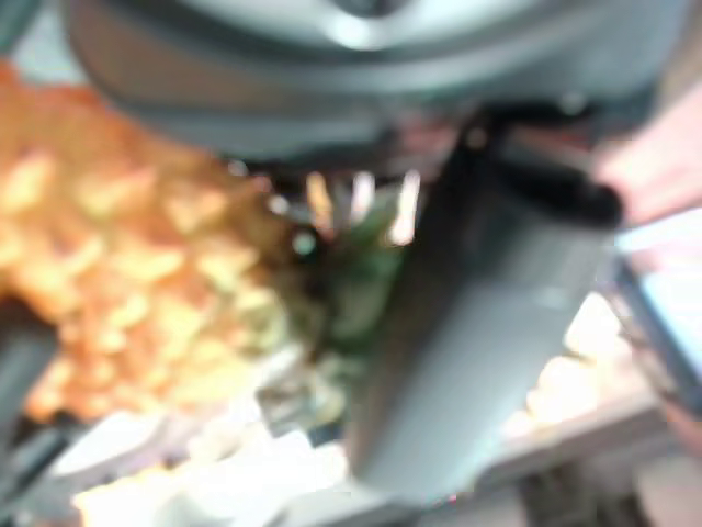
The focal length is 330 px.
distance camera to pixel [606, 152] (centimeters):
6
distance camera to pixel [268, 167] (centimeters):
8
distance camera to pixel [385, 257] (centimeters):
9
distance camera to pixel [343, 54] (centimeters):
5
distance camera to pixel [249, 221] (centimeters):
8
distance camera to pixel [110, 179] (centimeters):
7
